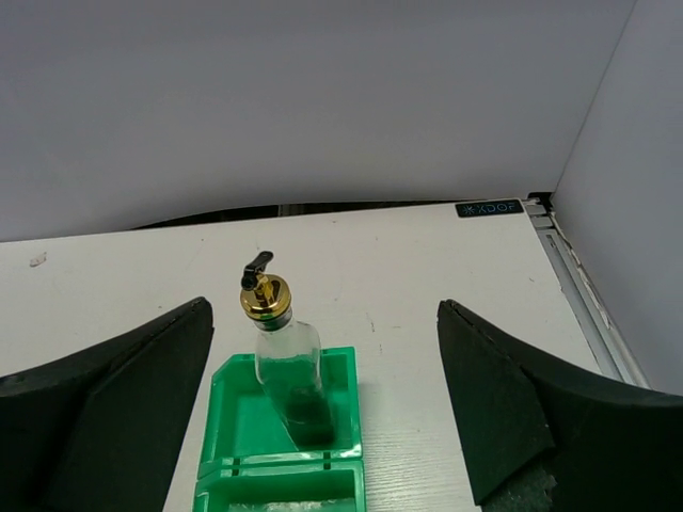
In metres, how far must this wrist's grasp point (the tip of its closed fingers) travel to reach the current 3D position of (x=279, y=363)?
0.20

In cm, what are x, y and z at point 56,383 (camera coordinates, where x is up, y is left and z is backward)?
(-2.1, 5.0, -7.3)

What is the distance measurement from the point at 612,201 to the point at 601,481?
0.62m

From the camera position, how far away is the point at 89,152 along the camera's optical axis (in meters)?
0.64

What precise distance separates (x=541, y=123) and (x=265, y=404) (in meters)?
0.56

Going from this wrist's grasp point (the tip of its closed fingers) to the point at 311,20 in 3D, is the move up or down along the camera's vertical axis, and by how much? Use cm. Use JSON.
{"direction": "up", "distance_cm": 31.4}

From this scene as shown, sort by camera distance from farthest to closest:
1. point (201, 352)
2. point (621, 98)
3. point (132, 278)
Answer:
point (132, 278) > point (621, 98) > point (201, 352)

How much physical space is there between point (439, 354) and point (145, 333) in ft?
1.60

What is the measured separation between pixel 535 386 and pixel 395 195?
0.68 m

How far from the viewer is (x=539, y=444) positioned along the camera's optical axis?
7.4cm

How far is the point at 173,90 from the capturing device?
0.58 metres

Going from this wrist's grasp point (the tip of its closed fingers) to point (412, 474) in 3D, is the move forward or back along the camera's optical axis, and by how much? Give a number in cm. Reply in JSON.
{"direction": "forward", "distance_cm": 31.0}

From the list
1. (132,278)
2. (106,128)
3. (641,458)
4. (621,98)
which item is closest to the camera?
(641,458)

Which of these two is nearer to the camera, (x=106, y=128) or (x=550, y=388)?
(x=550, y=388)

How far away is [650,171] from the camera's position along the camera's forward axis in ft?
1.64

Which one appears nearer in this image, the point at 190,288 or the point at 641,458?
the point at 641,458

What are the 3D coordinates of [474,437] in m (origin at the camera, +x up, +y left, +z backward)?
(-0.046, -0.035, -0.108)

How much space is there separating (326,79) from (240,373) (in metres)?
0.40

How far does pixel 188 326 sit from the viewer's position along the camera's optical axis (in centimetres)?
12.6

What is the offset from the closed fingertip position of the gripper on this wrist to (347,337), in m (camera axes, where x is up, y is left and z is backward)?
(-0.086, -0.014, -0.423)

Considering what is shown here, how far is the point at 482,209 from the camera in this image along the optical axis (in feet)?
2.31

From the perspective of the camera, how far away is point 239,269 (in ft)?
2.17

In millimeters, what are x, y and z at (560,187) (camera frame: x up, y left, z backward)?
(126, -368, -698)

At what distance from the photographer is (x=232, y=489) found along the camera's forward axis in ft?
1.38

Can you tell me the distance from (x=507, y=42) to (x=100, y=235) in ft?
2.32

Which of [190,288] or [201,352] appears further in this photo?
[190,288]

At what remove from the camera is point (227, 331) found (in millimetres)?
592
